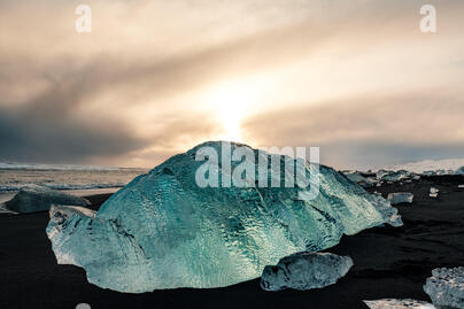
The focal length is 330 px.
Prompt: What's the range from the camera to the clear ice chunk located at (211, 225) in centimeters?
Response: 167 centimeters.

Prompt: please estimate depth for the spot at (167, 241)
[centimeters]
Response: 160 centimeters.

Prompt: What's the distance to the spot at (201, 205) from the camera position in centimeters?
Response: 172 centimeters.

Prompt: Depth reading at the spot at (200, 222) in centimeters?
Response: 167 centimeters.

Prompt: Range to the spot at (106, 277) in centimeters?
Response: 153 centimeters.

